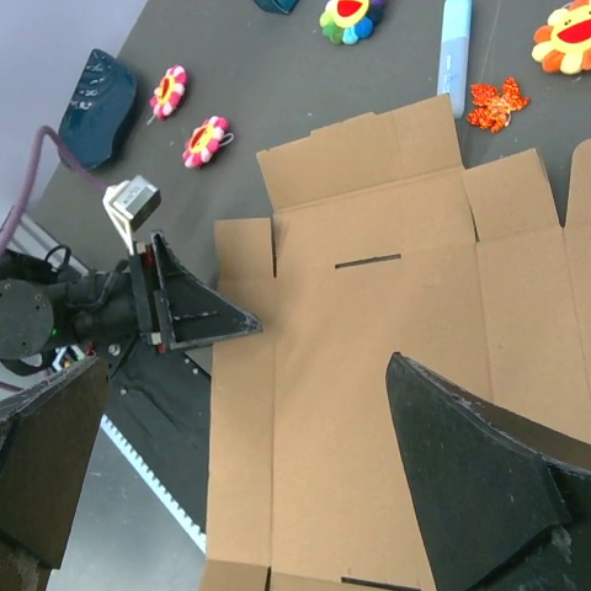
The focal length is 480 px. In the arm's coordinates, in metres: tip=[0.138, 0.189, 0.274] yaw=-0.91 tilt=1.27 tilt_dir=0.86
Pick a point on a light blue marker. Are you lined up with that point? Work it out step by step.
Light blue marker: pixel (457, 17)
Spot straight below the gripper: (438, 425)
Gap right in the image ≈ 0.065 m
Gap up in the image ≈ 0.346 m
Image right, in the arm's axes = (cos(yaw), sin(yaw)) = (cos(-0.91), sin(-0.91)) = (0.614, -0.790)
Image up, in the arm's axes = (-sin(yaw), cos(yaw)) = (0.790, 0.614)
Move = gap right × image right + gap up × image up = 0.065 × (0.614, -0.790) + 0.346 × (0.790, 0.614) = (0.313, 0.161) m
Goal = tip + move = (0.138, 0.189) + (0.313, 0.161) = (0.451, 0.350) m
Length of the move = √(0.313² + 0.161²) = 0.352 m
Lined up (within 0.02 m)? 0.352 ≥ 0.02, so no
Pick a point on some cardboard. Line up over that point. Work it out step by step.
Cardboard: pixel (394, 249)
Spot straight below the gripper: (438, 425)
Gap right in the image ≈ -0.018 m
Gap up in the image ≈ 0.148 m
Image right, in the arm's axes = (cos(yaw), sin(yaw)) = (cos(-0.91), sin(-0.91)) = (0.614, -0.790)
Image up, in the arm's axes = (-sin(yaw), cos(yaw)) = (0.790, 0.614)
Move = gap right × image right + gap up × image up = -0.018 × (0.614, -0.790) + 0.148 × (0.790, 0.614) = (0.106, 0.105) m
Goal = tip + move = (0.138, 0.189) + (0.106, 0.105) = (0.244, 0.294) m
Length of the move = √(0.106² + 0.105²) = 0.149 m
Lined up before moving (within 0.02 m)? 0.149 ≥ 0.02, so no
